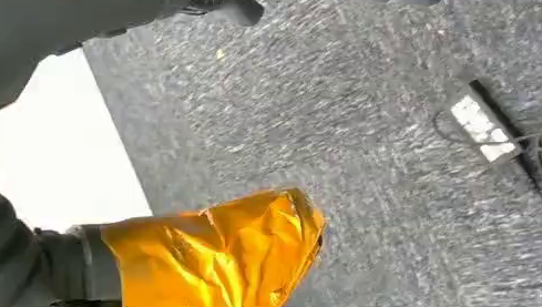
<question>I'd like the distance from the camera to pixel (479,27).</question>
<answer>0.545 m</answer>
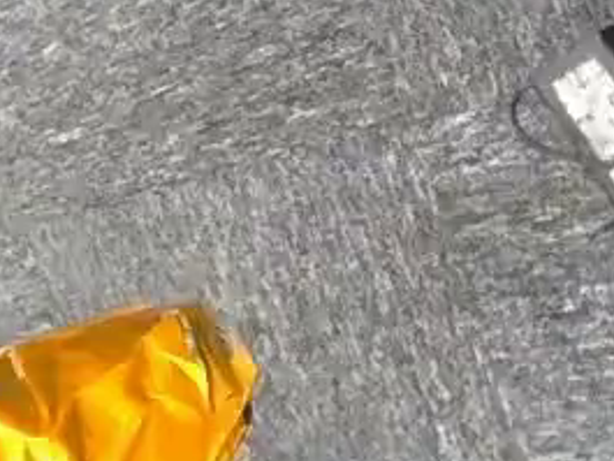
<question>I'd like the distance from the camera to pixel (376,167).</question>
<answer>0.703 m</answer>
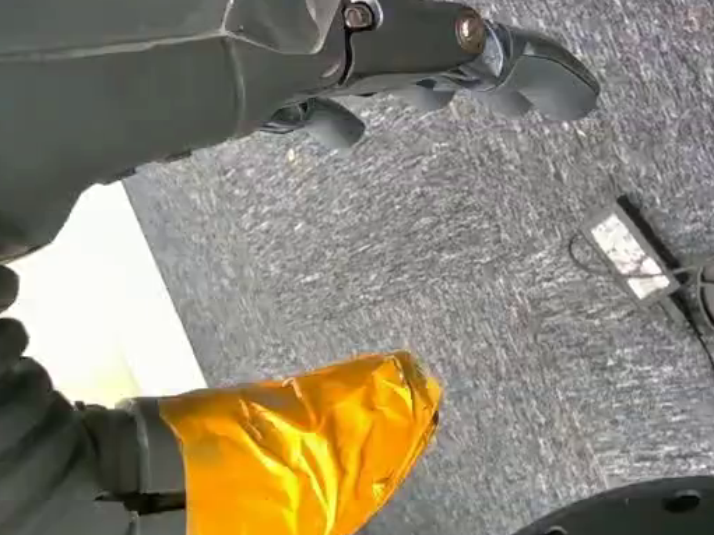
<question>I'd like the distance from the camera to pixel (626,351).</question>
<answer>0.602 m</answer>
